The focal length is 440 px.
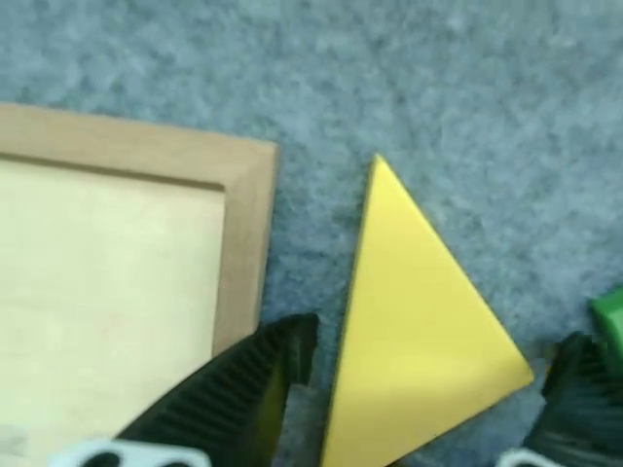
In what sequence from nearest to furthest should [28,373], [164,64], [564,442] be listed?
[564,442], [164,64], [28,373]

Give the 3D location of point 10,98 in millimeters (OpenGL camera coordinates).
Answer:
(-70, 30, -98)

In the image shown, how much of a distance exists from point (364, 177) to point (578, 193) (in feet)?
0.163

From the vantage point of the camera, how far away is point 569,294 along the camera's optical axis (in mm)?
110

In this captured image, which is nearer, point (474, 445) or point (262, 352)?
point (262, 352)

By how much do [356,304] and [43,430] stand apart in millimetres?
98

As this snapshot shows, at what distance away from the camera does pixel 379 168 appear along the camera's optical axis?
95 millimetres

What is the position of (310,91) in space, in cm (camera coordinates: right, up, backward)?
(-0.3, 3.1, -9.6)

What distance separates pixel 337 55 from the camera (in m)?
0.094

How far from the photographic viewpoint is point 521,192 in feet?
0.336

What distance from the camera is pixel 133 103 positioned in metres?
0.098

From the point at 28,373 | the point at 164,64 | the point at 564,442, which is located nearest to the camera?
the point at 564,442

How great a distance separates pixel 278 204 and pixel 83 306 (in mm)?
57

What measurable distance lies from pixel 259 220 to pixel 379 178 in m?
0.028

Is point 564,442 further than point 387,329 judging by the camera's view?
No

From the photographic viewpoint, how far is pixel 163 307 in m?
0.111

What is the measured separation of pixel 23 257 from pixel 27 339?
2.3cm

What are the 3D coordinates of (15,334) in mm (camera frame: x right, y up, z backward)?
(-80, -26, -115)

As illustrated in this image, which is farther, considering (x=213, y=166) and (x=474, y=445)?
(x=474, y=445)

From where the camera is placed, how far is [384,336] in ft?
0.347

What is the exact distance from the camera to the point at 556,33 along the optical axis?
92 mm

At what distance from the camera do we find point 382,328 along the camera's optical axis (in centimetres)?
10.5

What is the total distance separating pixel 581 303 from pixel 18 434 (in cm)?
15.8
